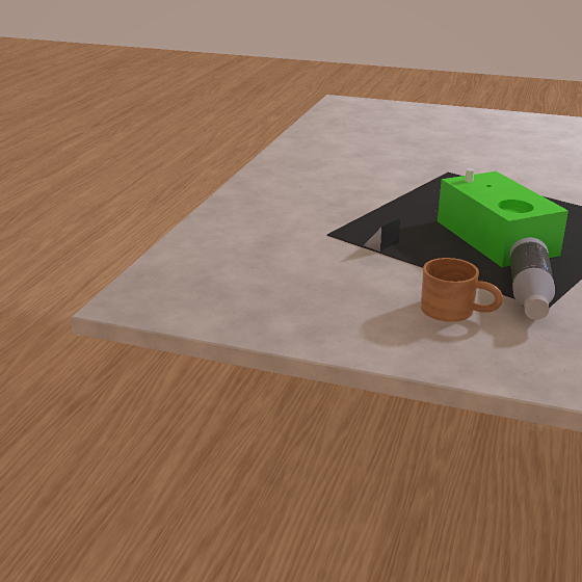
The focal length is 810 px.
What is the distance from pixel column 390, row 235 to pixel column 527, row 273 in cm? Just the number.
24.9
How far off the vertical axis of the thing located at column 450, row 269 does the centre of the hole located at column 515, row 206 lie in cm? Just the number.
21.6
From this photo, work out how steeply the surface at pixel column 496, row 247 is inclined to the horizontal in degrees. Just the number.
90
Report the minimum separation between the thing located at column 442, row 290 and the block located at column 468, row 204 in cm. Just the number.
12.1
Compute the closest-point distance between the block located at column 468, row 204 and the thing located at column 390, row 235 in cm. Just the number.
9.9
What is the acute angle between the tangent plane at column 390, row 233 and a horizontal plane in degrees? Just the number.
90
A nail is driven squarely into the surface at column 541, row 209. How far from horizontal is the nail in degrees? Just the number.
89
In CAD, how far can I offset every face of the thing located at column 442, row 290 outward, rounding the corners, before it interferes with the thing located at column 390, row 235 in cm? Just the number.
15.2
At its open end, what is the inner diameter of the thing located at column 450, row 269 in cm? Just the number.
6.5
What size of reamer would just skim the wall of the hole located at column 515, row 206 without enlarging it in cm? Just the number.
5.3
